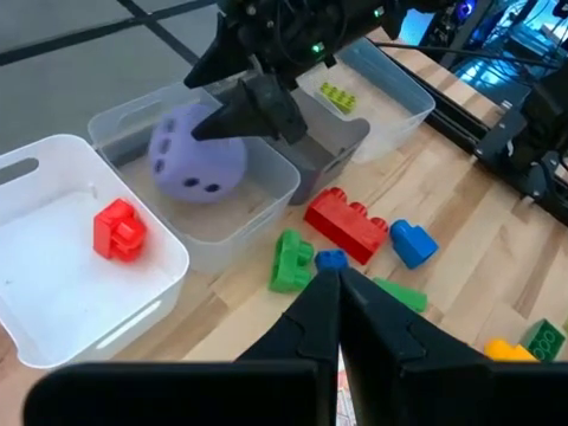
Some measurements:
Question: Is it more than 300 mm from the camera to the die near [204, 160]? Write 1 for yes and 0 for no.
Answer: 1

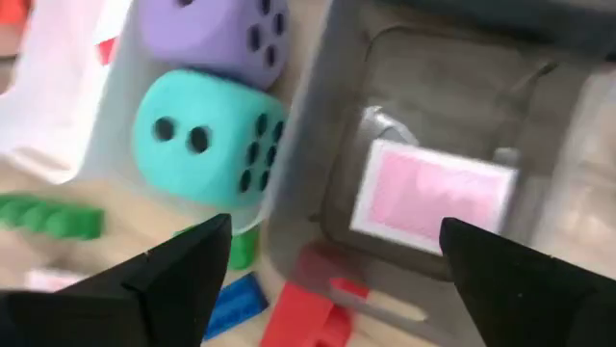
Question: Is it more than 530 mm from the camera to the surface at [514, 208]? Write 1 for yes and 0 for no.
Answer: 0

